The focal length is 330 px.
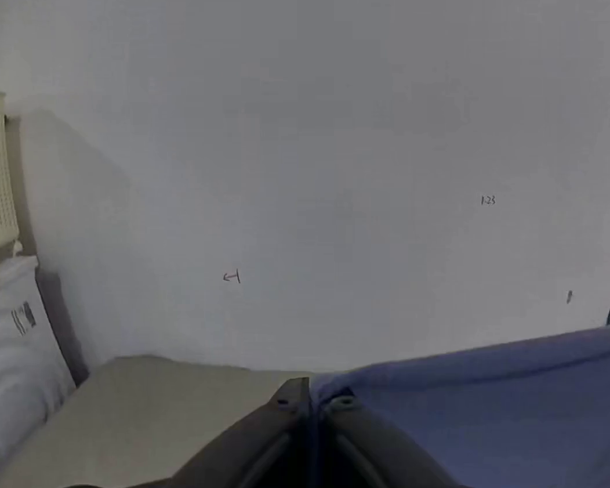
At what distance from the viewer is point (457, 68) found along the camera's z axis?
2.073ft

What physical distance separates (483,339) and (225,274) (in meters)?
0.738

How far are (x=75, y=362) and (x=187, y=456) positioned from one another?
29.38 inches

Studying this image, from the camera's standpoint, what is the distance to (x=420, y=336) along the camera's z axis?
2.732 feet

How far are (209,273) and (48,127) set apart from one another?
66.5 centimetres

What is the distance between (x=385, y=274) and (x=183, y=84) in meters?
0.673

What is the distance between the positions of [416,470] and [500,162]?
0.809 m

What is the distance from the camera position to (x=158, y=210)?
78.8cm

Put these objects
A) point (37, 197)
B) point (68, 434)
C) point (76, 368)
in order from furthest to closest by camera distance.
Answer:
point (76, 368)
point (37, 197)
point (68, 434)

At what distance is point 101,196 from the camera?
31.11 inches

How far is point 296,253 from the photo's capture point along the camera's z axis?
0.791 m

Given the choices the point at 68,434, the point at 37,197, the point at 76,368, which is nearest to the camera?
the point at 68,434

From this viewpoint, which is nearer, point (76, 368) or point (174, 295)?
point (174, 295)

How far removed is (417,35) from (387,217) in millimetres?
433

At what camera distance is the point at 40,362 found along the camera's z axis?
726mm

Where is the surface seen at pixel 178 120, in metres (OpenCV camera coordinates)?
(-0.303, -0.294, 0.716)

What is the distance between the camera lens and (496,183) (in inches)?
27.65

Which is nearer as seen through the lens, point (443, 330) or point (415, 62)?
point (415, 62)

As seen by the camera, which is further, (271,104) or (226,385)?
(226,385)

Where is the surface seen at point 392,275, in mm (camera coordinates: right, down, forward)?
(216, 79, 790)

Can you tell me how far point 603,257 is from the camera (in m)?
0.729

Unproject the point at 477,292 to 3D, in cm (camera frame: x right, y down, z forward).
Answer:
(45.5, 12.8, 78.6)

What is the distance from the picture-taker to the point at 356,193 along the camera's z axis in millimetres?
738
